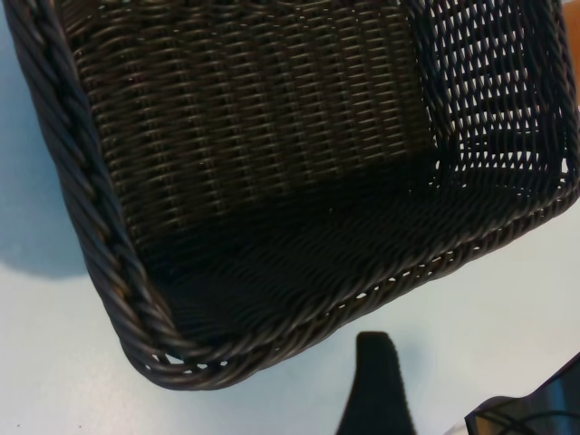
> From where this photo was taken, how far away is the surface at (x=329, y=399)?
~30.2 centimetres
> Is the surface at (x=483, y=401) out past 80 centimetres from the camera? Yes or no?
no
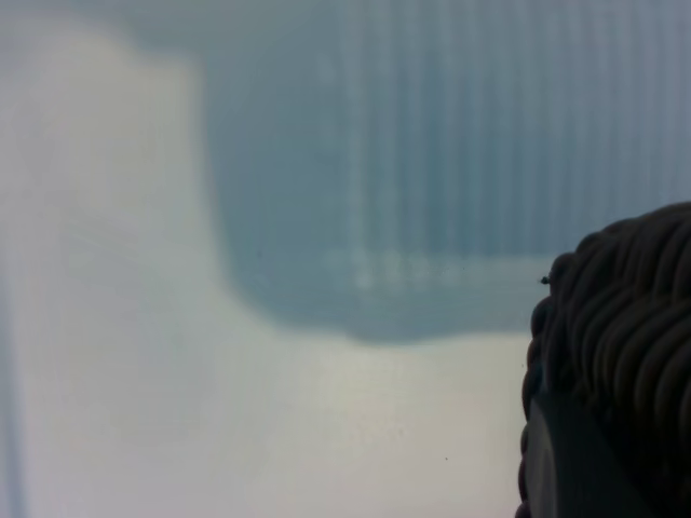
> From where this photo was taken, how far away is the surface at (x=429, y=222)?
~23.8 centimetres
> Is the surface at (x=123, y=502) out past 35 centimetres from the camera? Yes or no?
no
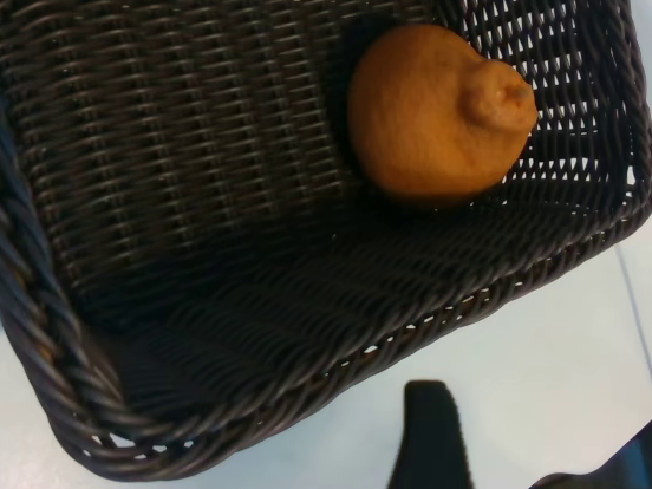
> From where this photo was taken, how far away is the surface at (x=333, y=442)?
~30.1 centimetres
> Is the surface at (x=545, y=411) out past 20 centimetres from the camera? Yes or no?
yes
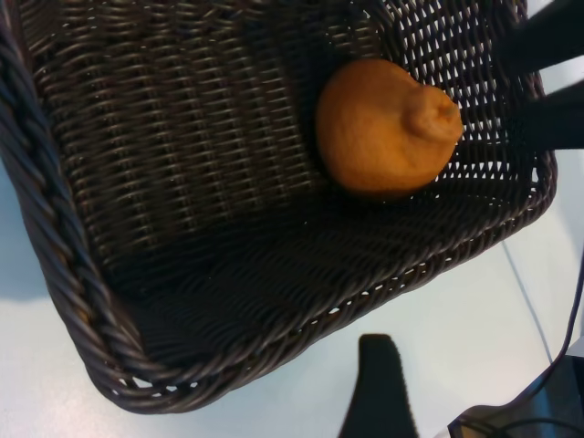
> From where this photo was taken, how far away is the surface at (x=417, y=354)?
~35.6 centimetres
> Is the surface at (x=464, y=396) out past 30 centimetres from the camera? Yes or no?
yes
